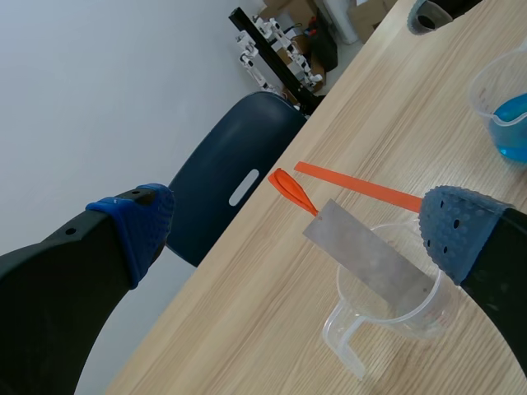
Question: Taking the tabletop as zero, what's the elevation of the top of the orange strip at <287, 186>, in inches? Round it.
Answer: 7

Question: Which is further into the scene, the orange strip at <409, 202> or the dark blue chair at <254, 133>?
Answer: dark blue chair

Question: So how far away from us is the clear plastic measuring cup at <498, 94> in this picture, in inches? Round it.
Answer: 14

